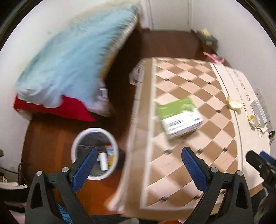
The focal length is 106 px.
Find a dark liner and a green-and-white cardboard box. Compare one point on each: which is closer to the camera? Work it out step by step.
Dark liner: at (92, 140), depth ~ 54.7 cm
Green-and-white cardboard box: at (180, 118), depth ~ 21.2 cm
Comparison: 21.2 < 54.7
Answer: green-and-white cardboard box
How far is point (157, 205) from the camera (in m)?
0.179
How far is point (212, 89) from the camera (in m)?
0.306
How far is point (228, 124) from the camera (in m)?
0.239
